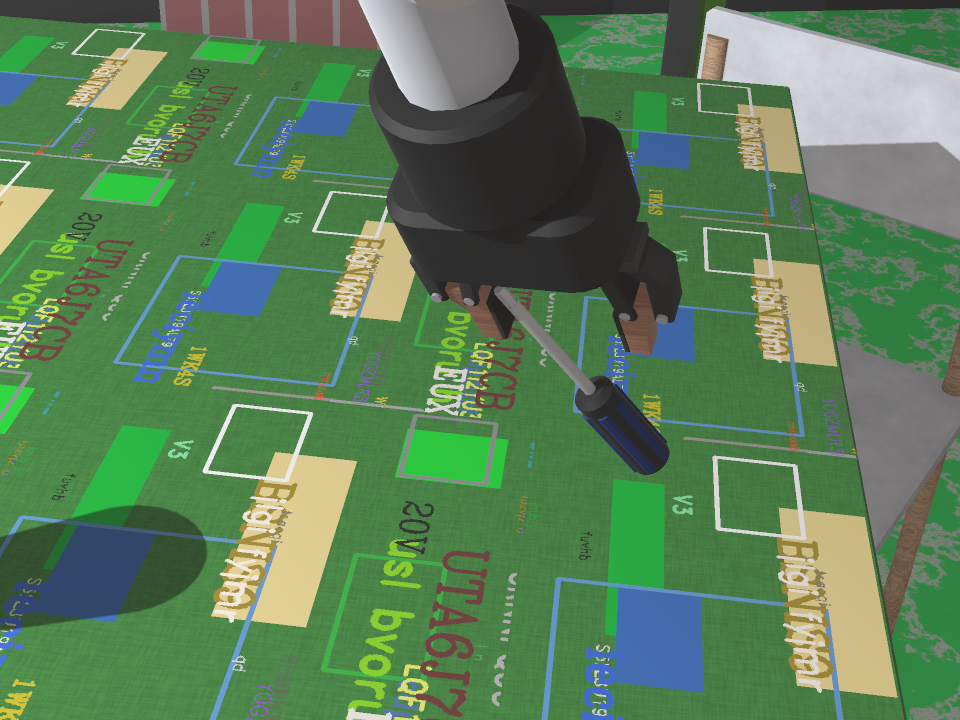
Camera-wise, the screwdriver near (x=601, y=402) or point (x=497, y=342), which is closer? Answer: the screwdriver near (x=601, y=402)
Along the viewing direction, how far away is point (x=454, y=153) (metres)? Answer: approximately 0.448 m
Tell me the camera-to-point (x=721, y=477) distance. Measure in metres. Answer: approximately 0.870 m
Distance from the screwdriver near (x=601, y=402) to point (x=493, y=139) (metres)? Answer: approximately 0.199 m
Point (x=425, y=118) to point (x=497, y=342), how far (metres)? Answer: approximately 0.542 m
